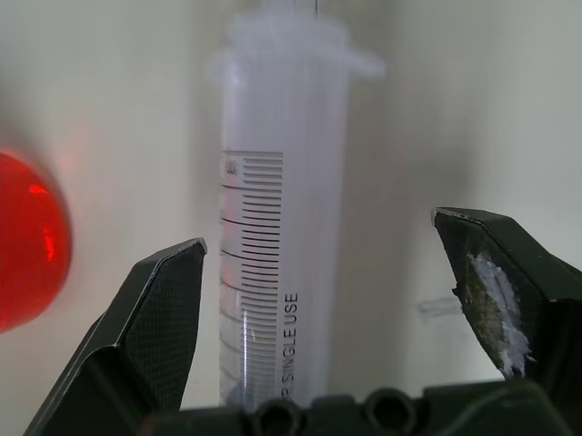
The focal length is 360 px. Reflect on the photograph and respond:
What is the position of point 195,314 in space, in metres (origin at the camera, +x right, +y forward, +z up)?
(-0.025, 0.101, -0.027)

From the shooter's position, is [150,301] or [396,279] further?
[396,279]

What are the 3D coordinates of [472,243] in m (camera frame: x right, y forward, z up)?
(0.041, 0.079, -0.006)

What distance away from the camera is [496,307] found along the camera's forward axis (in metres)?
0.07

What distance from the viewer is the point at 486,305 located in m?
0.07

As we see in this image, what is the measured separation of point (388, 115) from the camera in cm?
11.0

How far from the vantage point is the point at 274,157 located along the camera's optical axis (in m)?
0.09

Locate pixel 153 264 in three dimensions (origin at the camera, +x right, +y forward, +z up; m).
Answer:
(-0.031, 0.082, -0.011)

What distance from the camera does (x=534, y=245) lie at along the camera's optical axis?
0.07m

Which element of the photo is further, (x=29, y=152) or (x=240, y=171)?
(x=29, y=152)

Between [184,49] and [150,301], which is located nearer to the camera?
[150,301]

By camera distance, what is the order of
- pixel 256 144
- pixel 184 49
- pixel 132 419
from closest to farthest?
pixel 132 419, pixel 256 144, pixel 184 49

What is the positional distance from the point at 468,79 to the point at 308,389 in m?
0.10

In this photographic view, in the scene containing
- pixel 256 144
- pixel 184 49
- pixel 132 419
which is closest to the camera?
pixel 132 419

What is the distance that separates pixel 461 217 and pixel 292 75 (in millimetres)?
53

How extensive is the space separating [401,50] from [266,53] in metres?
0.05

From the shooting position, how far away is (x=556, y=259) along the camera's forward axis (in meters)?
0.07

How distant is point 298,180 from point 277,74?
0.084 ft

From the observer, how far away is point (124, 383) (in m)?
0.06

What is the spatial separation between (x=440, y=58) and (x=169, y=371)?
0.11 m

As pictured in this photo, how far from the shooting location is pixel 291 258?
90mm

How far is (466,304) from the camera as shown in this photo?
0.274ft

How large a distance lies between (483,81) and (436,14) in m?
0.02
